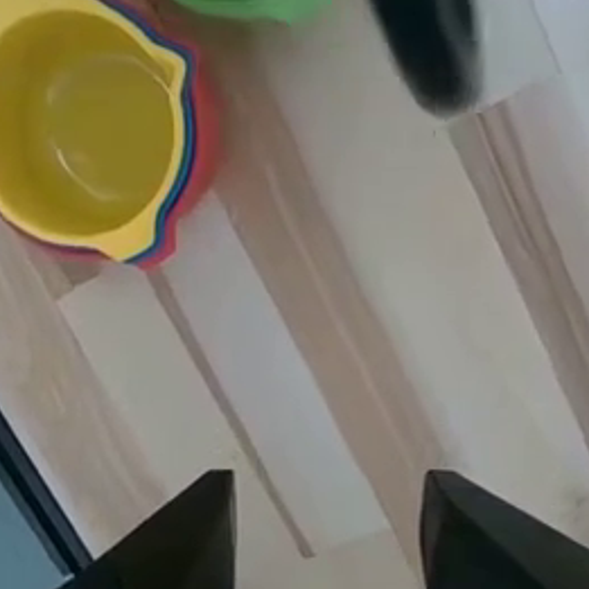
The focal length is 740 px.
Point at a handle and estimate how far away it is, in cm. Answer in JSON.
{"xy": [423, 5], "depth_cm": 25.8}
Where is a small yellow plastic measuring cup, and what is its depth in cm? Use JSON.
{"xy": [77, 91], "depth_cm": 26.7}
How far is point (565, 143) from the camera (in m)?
0.263
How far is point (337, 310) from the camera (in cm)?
29.7
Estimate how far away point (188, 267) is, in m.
0.302
